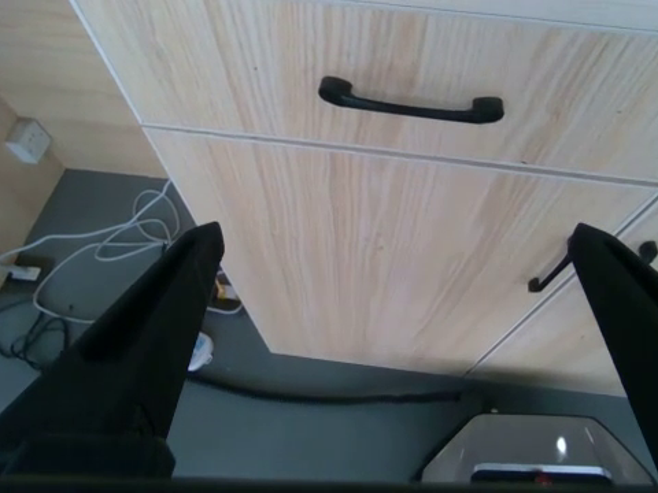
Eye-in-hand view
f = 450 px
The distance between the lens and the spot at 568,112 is 30.9cm.
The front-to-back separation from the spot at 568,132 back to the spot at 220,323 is 77.6cm.
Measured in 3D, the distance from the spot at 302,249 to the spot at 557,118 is 32.3cm.
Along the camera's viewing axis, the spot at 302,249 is 55.5cm out.
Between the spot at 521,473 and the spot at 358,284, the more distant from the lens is the spot at 521,473.
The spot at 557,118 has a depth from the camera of 31.6cm.
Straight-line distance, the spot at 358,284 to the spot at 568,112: 36.6cm.
